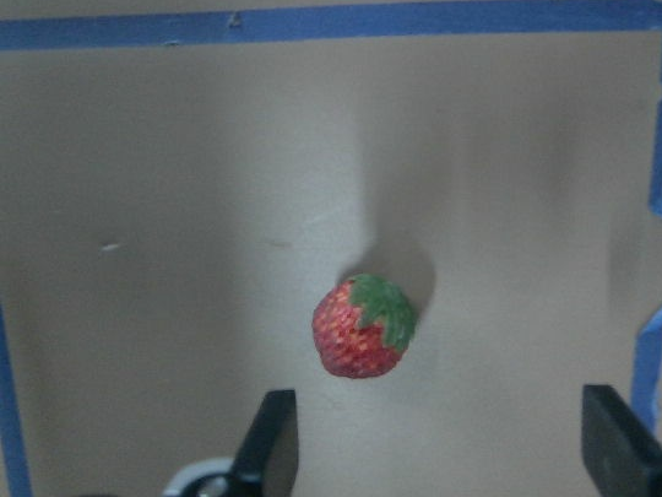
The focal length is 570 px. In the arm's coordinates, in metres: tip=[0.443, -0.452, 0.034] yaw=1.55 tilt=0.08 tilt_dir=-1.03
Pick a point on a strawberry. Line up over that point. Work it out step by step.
Strawberry: at (365, 318)
Spot straight below the gripper: (437, 352)
Error right in the image ~ -0.021 m
Error up in the image ~ 0.023 m
Image right, in the arm's axes = (cos(yaw), sin(yaw)) = (cos(1.55), sin(1.55)) = (0.021, 1.000)
Image up, in the arm's axes = (-sin(yaw), cos(yaw)) = (-1.000, 0.021)
Move = error right * image right + error up * image up = -0.021 * (0.021, 1.000) + 0.023 * (-1.000, 0.021) = (-0.023, -0.021) m
Goal = tip + move = (0.443, -0.452) + (-0.023, -0.021) = (0.420, -0.473) m
Length of the move = sqrt((-0.023)**2 + (-0.021)**2) = 0.031 m
Lined up before the move (within 0.02 m)? 0.031 >= 0.02, so no
